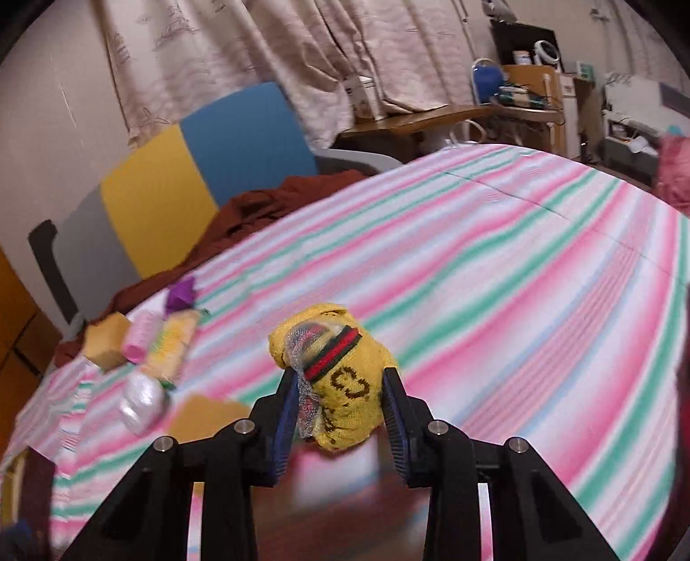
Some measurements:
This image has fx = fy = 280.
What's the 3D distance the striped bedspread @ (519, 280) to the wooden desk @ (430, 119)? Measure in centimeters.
81.5 centimeters
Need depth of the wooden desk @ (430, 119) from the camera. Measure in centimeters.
77.4 centimeters
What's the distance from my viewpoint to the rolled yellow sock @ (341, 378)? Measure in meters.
0.100 meters
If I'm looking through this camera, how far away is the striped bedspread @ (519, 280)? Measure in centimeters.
18.1 centimeters
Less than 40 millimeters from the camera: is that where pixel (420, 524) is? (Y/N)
N
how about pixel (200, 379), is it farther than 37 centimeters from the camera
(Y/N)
N
